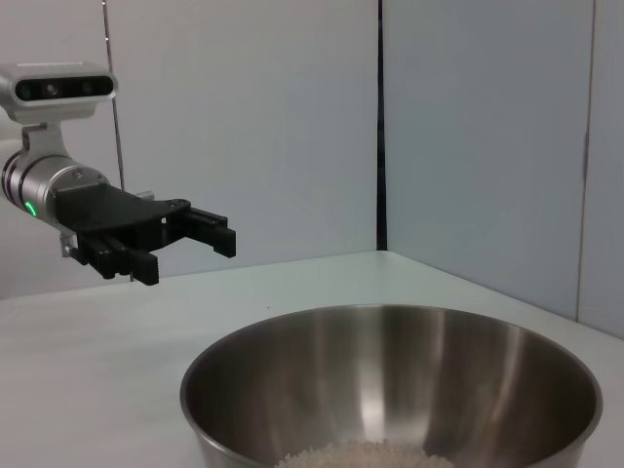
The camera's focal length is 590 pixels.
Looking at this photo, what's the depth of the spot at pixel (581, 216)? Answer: 0.633 m from the camera.
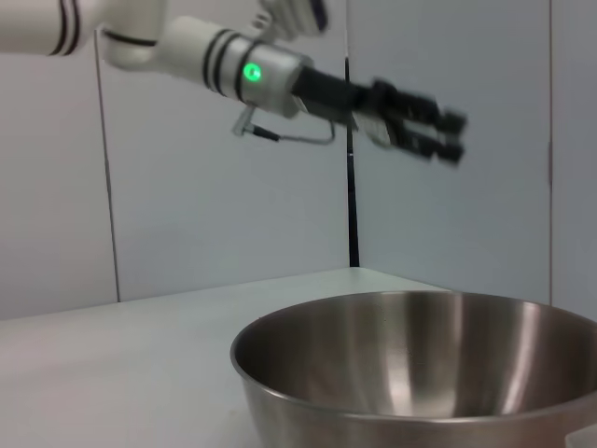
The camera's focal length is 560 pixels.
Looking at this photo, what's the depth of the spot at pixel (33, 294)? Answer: 0.787 m from the camera.
